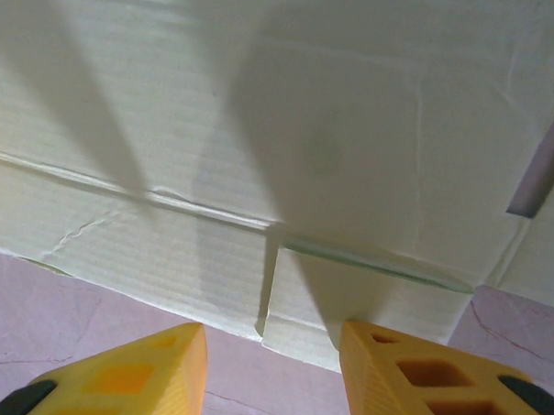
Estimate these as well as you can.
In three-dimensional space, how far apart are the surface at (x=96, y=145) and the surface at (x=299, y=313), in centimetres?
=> 6.8 cm
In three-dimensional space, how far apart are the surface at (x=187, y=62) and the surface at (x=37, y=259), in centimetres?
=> 8.6 cm
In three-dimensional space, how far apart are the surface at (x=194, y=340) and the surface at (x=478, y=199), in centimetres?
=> 6.7 cm
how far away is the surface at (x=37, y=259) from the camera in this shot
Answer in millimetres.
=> It's about 115 mm away.
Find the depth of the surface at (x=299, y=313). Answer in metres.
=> Roughly 0.094 m.
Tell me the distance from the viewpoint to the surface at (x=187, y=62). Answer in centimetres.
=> 7.6 cm, roughly.
